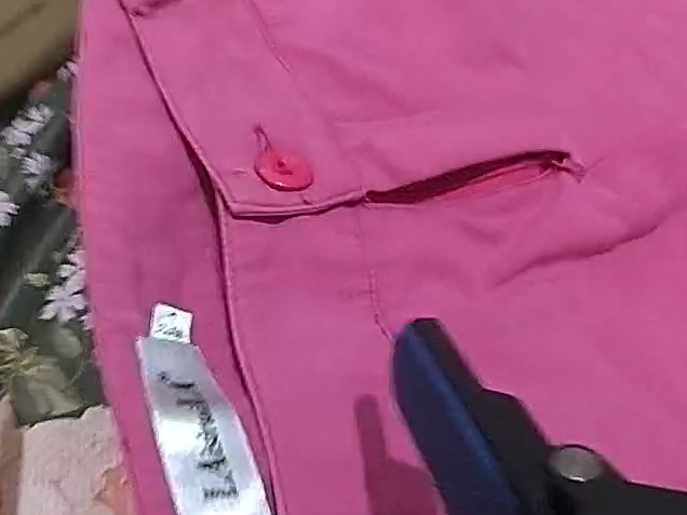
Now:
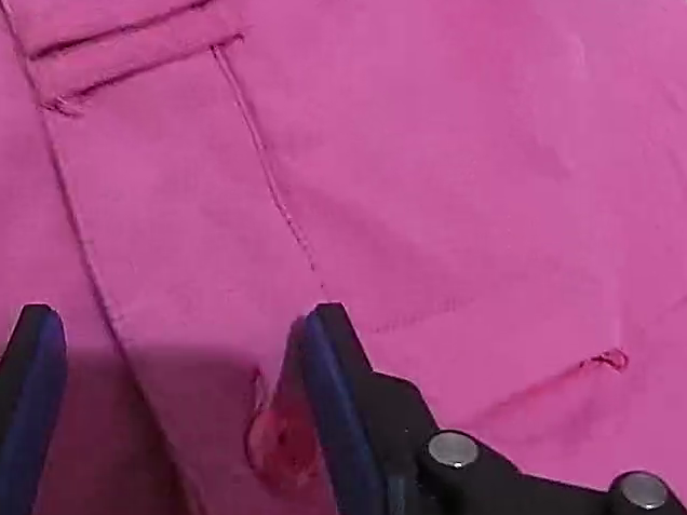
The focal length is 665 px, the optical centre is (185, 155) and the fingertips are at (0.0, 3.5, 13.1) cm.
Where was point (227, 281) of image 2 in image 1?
[242, 91]
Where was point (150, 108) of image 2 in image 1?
[193, 11]
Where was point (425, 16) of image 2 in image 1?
out of view
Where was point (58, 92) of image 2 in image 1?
[137, 3]
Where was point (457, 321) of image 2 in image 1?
[417, 122]
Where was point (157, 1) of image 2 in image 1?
out of view
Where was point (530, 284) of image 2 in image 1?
[480, 108]
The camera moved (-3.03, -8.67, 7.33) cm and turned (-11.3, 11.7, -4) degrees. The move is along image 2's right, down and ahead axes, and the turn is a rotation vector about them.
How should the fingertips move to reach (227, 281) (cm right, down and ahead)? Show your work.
In image 1: (242, 91)
Lens distortion: small
With the camera's turn undone = (242, 91) rotated by (11.3, -11.7, 4) degrees = (114, -47)
Disparity in y = -47 - 281 = -328 px
Pixels from centre = -47 - 155 = -202 px
Depth = (focal length * move down - pixels from centre * move ahead) / disparity = (665 * (-8.67) - (-202) * 7.33) / (-328) = (-5765.55 - (-1480.66)) / (-328) = -4284.89 / (-328) = 13.1 cm
Right of the camera = (x - centre x) * depth / focal length = (227 - 185) * 13.1 / 665 = 0.8 cm
Down from the camera = (y - centre y) * depth / focal length = (281 - 155) * 13.1 / 665 = 2.5 cm
Offset = (right, down, depth) - fingertips = (0.8, 2.5, 13.1) - (0.0, 3.5, 13.1) = (0.8, -1.0, 0.0) cm
Between the fingers? yes
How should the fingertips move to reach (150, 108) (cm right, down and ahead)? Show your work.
In image 1: (193, 11)
Lens distortion: small
With the camera's turn undone = (193, 11) rotated by (11.3, -11.7, 4) degrees = (67, -143)
Disparity in y = -143 - 108 = -251 px
Pixels from centre = -143 - 155 = -298 px
Depth = (focal length * move down - pixels from centre * move ahead) / disparity = (665 * (-8.67) - (-298) * 7.33) / (-251) = (-5765.55 - (-2184.34)) / (-251) = -3581.21 / (-251) = 14.3 cm
Right of the camera = (x - centre x) * depth / focal length = (150 - 185) * 14.3 / 665 = -0.8 cm
Down from the camera = (y - centre y) * depth / focal length = (108 - 155) * 14.3 / 665 = -1.0 cm
Offset = (right, down, depth) - fingertips = (-0.8, -1.0, 14.3) - (0.0, 3.5, 13.1) = (-0.8, -4.5, 1.2) cm
Between the fingers? no
